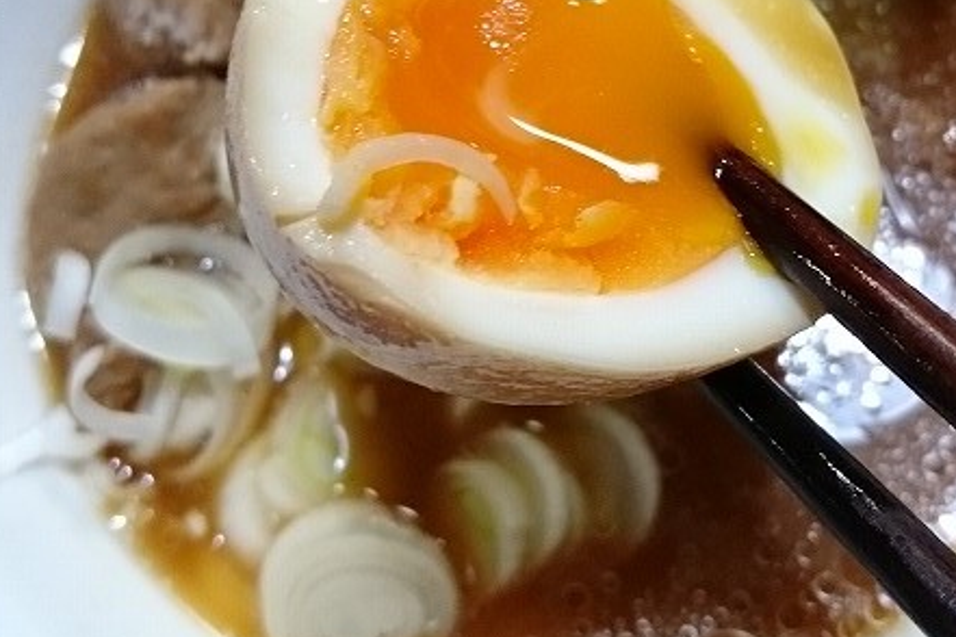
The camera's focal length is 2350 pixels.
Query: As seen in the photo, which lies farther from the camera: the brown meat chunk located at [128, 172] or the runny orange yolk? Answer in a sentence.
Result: Ranking the brown meat chunk located at [128, 172] and the runny orange yolk by depth, the farther comes out as the brown meat chunk.
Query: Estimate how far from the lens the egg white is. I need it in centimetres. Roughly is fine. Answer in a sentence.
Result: The camera is separated from the egg white by 19 centimetres.
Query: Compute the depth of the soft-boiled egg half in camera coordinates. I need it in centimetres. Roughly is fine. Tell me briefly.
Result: The soft-boiled egg half sits 20 centimetres from the camera.
